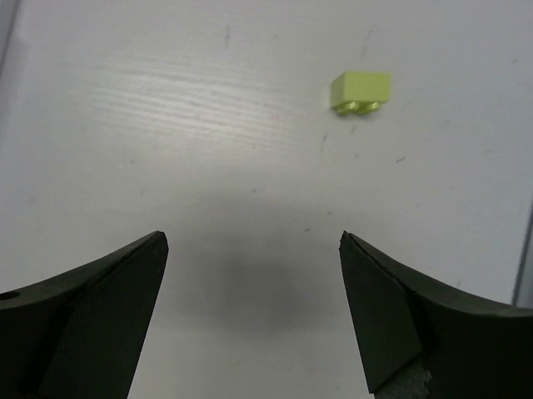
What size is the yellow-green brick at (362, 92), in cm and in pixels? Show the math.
True size ≈ 4.1 cm
Opposite edges: (331, 92), (389, 92)
Size in pixels = 389 - 331 = 58 px
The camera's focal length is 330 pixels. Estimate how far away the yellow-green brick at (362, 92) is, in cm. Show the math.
Depth = focal length × true size / size in pixels = 330 × 4.1 / 58 = 23.3 cm
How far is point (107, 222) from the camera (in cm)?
23.8
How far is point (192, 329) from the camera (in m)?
0.254
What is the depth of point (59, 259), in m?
0.237
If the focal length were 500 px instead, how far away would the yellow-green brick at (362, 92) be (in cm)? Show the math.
Depth = focal length × true size / size in pixels = 500 × 4.1 / 58 = 35.3 cm
